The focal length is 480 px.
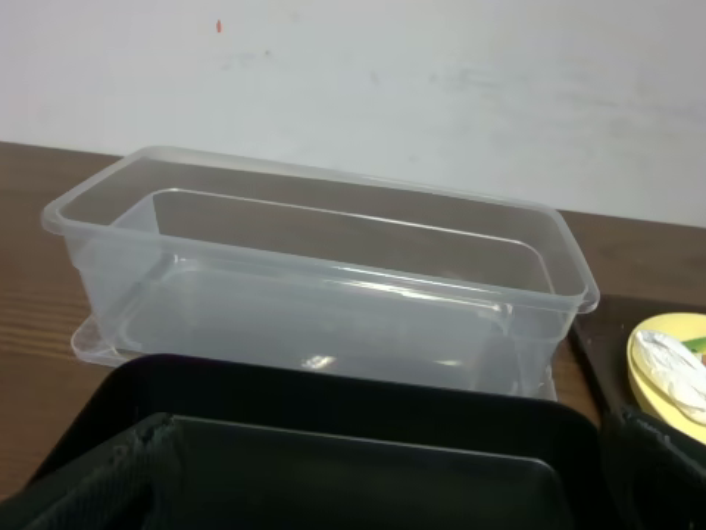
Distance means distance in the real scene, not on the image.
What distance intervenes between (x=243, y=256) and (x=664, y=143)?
536mm

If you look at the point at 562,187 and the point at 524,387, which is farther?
the point at 562,187

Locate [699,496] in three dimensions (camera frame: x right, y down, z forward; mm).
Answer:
(46, 31, 59)

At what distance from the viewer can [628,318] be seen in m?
0.396

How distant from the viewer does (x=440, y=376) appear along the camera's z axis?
11.46 inches

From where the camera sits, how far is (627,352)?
331mm

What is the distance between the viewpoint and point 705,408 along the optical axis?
29.8 centimetres

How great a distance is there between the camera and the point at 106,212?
32.5 centimetres

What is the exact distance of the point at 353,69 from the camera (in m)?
0.538

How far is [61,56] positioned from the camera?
56.8 cm

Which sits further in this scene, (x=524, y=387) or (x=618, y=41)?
(x=618, y=41)

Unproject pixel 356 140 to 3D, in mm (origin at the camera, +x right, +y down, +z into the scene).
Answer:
(6, -150, 579)

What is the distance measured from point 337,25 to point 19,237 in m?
0.372

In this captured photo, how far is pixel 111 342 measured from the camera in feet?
1.053

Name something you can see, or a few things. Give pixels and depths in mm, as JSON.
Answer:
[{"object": "tub", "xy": [327, 280], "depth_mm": 261}]

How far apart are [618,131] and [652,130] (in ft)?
0.131

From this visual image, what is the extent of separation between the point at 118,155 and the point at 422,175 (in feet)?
1.259
